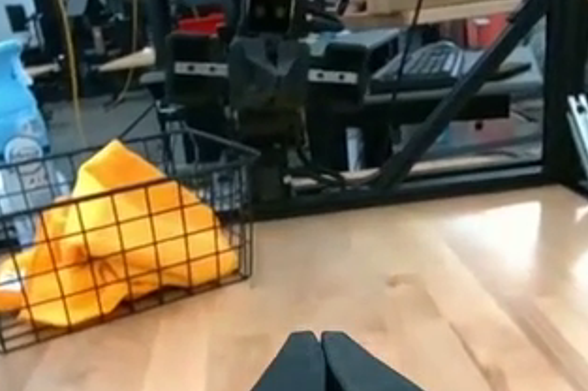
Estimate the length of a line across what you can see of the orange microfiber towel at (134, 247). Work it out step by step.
Actual span ≈ 16.1 cm
Edge pixels: (72, 324), (183, 188)
Apparent span = √((183 - 72)² + (324 - 188)²) = 176 px
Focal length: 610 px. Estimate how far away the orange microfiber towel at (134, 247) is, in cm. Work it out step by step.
Distance = focal length · actual span / apparent span = 610 · 16.1 / 176 = 55.8 cm
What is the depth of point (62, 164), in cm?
67.9
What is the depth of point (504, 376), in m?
0.408
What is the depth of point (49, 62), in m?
5.013
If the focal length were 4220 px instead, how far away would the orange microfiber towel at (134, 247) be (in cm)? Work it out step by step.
Distance = focal length · actual span / apparent span = 4220 · 16.1 / 176 = 386.0 cm
